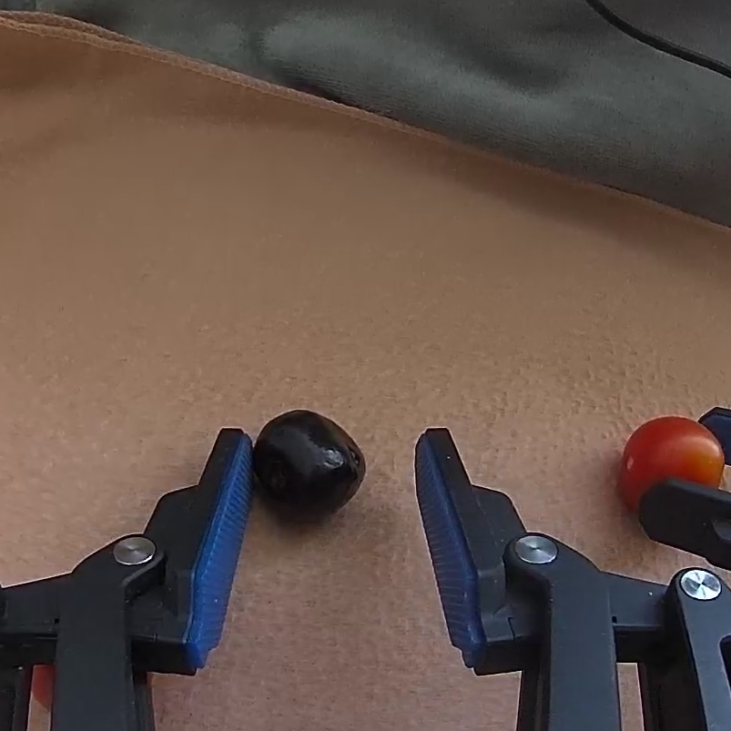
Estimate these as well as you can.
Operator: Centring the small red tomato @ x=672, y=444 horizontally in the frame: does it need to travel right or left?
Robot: left
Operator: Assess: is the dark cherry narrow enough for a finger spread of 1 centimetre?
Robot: no
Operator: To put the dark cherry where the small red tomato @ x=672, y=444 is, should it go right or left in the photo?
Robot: right
